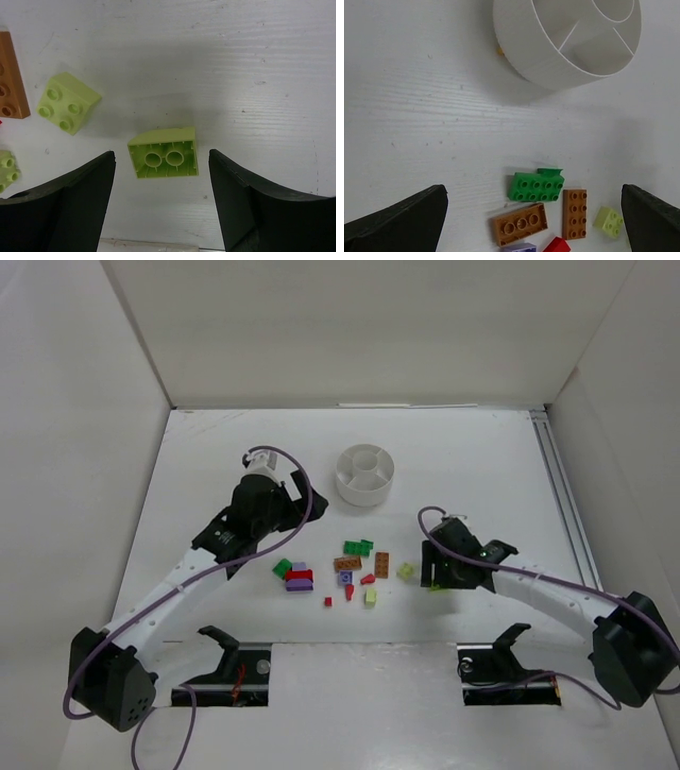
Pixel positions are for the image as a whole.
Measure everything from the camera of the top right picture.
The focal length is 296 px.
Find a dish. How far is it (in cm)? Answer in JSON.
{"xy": [564, 28], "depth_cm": 27.8}
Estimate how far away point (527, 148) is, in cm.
34.8
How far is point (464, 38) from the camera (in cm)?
30.8
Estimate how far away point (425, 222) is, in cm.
12.6
